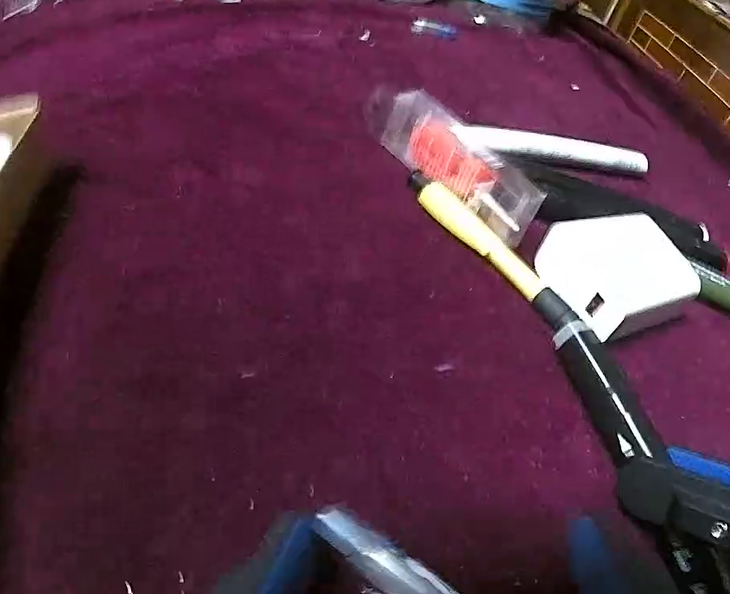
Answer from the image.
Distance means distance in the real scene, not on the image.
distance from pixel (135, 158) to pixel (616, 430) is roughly 0.230 meters
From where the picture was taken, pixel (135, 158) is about 0.210 meters away.
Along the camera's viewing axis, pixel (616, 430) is 0.140 meters out.
